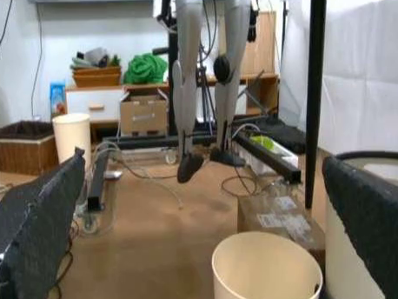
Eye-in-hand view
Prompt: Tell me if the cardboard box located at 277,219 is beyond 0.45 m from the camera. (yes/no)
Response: yes

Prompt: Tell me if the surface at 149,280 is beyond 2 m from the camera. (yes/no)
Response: no

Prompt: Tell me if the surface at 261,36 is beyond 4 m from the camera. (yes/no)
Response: no

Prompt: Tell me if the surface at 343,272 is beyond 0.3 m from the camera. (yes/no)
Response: yes

